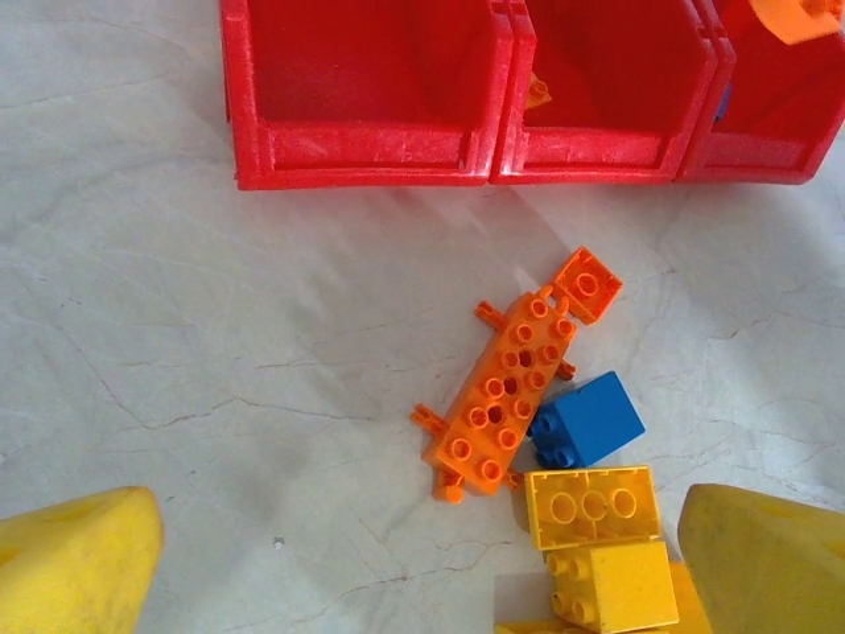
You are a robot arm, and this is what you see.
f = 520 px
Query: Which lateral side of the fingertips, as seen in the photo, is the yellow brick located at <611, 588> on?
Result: Right.
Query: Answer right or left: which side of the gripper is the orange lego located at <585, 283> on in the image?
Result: Right.
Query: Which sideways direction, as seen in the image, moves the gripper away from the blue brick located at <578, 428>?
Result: Left.
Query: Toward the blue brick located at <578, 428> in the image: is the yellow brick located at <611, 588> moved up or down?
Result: Up.
